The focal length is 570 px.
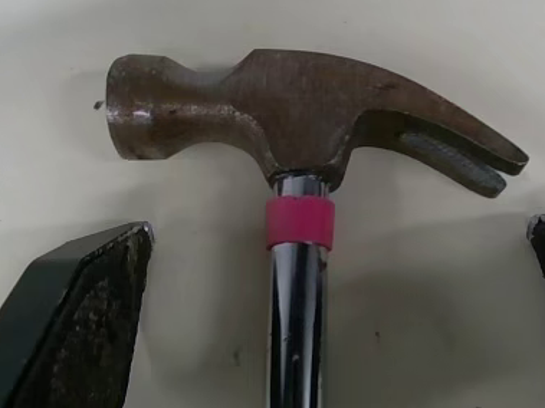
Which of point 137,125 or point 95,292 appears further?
point 137,125

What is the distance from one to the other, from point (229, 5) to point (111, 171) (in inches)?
1.71

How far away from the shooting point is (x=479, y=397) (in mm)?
95

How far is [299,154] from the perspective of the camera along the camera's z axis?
3.61 inches

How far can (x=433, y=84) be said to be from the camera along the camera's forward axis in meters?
0.112

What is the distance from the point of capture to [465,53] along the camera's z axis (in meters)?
0.113

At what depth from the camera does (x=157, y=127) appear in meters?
0.099

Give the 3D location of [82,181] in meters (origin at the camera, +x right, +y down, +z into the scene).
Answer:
(-0.037, -0.004, 0.111)

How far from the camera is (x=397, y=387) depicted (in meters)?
0.096

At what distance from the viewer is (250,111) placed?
95 millimetres

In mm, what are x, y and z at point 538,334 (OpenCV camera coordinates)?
(47, 23, 98)

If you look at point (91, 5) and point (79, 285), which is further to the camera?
point (91, 5)

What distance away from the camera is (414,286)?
10.2 centimetres

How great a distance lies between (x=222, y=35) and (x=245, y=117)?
32mm

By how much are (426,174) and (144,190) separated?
0.054 m

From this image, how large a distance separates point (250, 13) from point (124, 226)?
2.11 inches

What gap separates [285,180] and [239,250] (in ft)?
0.066

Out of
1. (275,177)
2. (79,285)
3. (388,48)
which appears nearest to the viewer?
(79,285)

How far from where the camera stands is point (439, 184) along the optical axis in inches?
4.21

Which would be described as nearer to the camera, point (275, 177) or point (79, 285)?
point (79, 285)

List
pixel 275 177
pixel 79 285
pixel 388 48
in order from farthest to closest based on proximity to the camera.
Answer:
pixel 388 48 > pixel 275 177 > pixel 79 285

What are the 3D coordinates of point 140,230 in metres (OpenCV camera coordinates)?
(-0.023, 0.005, 0.098)
